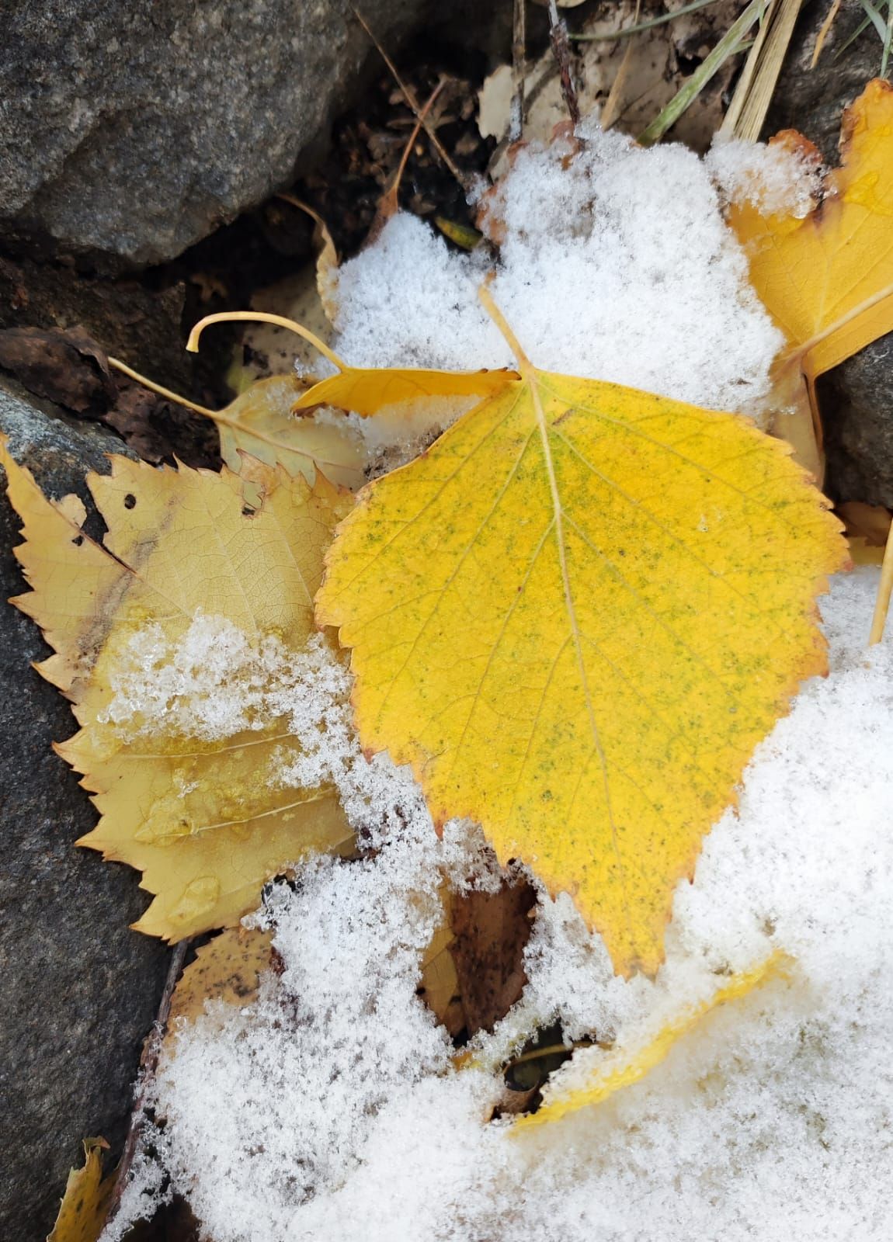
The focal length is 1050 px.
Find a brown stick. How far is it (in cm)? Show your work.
Location: (145, 1077)
Edge pixels: (105, 1223), (180, 941)
Apparent size = √((180 - 105)² + (1223 - 941)²) = 292 px
Real size ≈ 3.1 cm
Distance from the camera = focal length × real size / apparent size = 1050 × 3.1 / 292 = 11.1 cm
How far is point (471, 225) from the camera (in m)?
0.117
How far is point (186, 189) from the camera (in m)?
0.107
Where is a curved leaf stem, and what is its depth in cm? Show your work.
Location: (263, 320)
Edge pixels: (199, 320), (347, 364)
Apparent size = √((347 - 199)² + (364 - 320)²) = 154 px
Real size ≈ 1.4 cm
Distance from the camera = focal length × real size / apparent size = 1050 × 1.4 / 154 = 9.5 cm
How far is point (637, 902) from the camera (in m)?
0.090
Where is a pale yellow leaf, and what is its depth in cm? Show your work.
Location: (648, 1052)
Edge pixels: (519, 1129), (787, 958)
Apparent size = √((787 - 519)² + (1129 - 958)²) = 318 px
Real size ≈ 3.0 cm
Distance from the camera = focal length × real size / apparent size = 1050 × 3.0 / 318 = 9.9 cm
